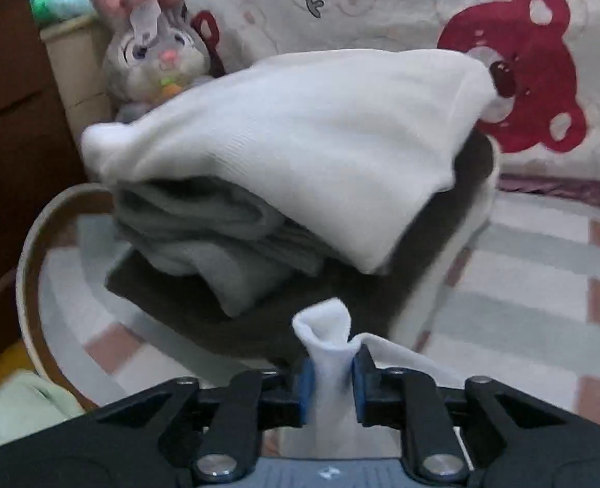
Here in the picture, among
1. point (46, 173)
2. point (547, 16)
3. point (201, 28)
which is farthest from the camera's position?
point (201, 28)

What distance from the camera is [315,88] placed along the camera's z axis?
256mm

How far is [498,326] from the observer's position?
12.38 inches

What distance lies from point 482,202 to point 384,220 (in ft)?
0.89

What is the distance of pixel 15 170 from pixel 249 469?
55.1 centimetres

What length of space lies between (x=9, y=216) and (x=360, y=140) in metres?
0.47

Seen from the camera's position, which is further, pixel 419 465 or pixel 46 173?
pixel 46 173

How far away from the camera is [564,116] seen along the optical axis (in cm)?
41.5

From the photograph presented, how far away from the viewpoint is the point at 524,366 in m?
0.27

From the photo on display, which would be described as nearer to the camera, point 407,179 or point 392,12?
point 407,179

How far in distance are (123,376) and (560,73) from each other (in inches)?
25.10

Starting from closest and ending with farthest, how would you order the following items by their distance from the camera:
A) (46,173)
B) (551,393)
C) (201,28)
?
(551,393) < (46,173) < (201,28)

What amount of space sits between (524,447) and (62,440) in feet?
0.30

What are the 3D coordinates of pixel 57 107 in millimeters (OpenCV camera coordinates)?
(-383, -217, 492)

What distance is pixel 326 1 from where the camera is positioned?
55.7cm

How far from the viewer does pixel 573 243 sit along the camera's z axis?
381 mm

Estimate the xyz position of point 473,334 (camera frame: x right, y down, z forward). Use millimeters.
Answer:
(155, 80, 315)

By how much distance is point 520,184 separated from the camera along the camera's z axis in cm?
49.4

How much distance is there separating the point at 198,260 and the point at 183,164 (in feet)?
0.22

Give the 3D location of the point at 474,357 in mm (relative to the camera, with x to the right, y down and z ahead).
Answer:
(147, 96, 294)

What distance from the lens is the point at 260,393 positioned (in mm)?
88

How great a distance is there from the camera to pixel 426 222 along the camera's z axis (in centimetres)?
30.8

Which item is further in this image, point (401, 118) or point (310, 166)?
point (401, 118)
